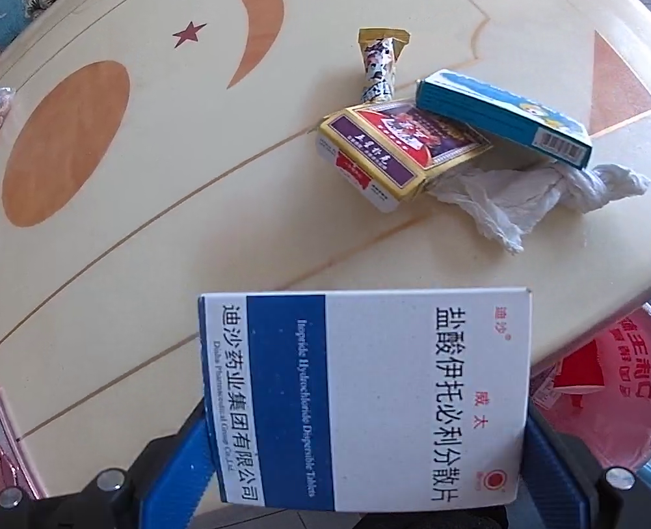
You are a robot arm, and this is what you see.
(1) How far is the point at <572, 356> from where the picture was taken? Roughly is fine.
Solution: Looks like 50 centimetres.
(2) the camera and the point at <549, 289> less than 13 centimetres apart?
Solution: no
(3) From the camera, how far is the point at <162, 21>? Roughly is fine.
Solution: 36 centimetres or so.
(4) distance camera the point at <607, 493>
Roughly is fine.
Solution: 6 centimetres or so.
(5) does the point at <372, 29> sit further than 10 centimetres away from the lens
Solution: yes
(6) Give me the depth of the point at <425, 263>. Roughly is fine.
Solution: It's 25 centimetres away.
